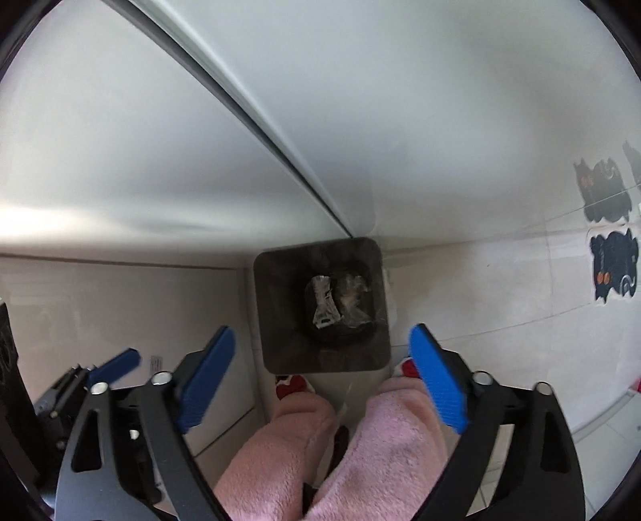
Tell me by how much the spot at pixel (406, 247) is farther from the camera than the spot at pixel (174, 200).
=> 19.5 inches
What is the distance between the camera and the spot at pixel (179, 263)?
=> 17.6 inches
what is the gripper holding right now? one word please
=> nothing
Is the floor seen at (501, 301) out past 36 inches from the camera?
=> no
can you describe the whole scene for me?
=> the camera looks down at a dark bin with some crumpled clear wrappers in it, sitting on a pale tiled floor by shiny light-coloured panels. someone in fuzzy pink trousers is standing next to it, and black gripper parts with blue pads show on both sides. there are also dark cartoon animal stickers with orange eyes over on the right.
